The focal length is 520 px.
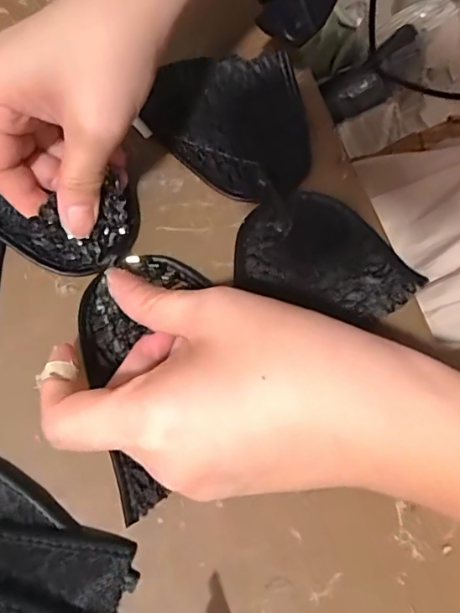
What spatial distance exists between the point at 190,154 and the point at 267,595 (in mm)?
217

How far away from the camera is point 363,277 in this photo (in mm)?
270

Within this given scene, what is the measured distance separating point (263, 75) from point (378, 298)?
144mm

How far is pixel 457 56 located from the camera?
120.7cm

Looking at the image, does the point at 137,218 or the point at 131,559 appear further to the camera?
the point at 137,218

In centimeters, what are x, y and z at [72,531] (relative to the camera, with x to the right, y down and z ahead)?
(-6.7, 9.0, 22.7)

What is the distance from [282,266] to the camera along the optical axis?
0.926 ft

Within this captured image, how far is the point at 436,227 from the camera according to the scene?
41.2 centimetres

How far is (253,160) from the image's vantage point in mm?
297

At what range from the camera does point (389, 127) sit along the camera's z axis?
1037 mm

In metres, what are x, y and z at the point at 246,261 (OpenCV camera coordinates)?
(0.007, -0.027, 0.282)

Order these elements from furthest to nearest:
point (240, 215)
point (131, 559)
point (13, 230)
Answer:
point (240, 215) → point (13, 230) → point (131, 559)

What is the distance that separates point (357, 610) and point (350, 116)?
3.253 ft

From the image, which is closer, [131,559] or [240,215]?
[131,559]

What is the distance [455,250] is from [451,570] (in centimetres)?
21.8

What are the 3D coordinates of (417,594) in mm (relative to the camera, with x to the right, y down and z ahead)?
(72, 112, 246)

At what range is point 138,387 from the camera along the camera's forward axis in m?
0.192

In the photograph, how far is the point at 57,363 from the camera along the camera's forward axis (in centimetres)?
22.1

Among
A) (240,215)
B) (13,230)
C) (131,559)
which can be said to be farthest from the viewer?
(240,215)

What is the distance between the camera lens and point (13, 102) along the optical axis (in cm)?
19.7

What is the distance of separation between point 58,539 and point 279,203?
7.61 inches

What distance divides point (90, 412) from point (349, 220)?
16.8cm
